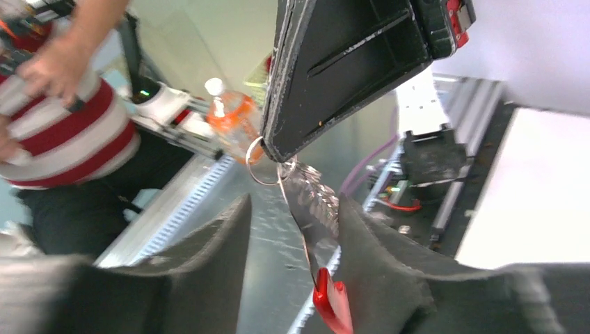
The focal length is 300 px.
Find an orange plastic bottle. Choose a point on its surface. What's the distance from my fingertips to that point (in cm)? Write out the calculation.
Where the fingertips would meet: at (294, 201), depth ≈ 14.9 cm
Orange plastic bottle: at (234, 116), depth ≈ 58.4 cm
Forward = object depth − fingertip depth = 58.4 − 14.9 = 43.5 cm
Right of the fingertips ≈ -12.0 cm
Down from the fingertips ≈ -11.5 cm
Distance = √(forward² + right² + down²) = √(43.5² + (-12.0)² + (-11.5)²) = 46.6 cm
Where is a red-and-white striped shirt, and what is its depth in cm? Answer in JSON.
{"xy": [81, 144], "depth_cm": 77.1}
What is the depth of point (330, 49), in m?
0.120
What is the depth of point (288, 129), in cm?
11.9
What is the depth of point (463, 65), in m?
0.638
